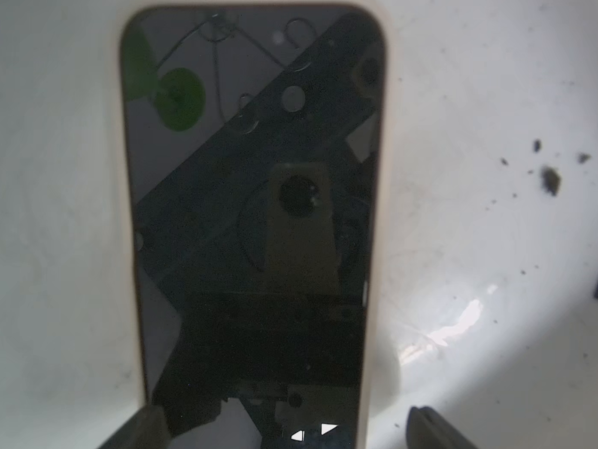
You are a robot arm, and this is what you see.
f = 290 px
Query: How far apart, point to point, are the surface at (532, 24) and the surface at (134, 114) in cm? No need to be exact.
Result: 11 centimeters
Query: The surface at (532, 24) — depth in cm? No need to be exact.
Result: 9 centimeters
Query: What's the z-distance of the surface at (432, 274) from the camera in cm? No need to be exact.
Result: 9 centimeters
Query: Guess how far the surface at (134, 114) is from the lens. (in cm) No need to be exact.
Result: 8 centimeters
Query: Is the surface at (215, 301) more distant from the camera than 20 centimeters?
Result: no
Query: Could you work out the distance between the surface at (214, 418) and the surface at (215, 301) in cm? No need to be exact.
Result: 4 centimeters
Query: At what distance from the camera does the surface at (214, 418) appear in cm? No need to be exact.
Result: 9 centimeters
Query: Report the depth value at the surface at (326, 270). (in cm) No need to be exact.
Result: 9 centimeters
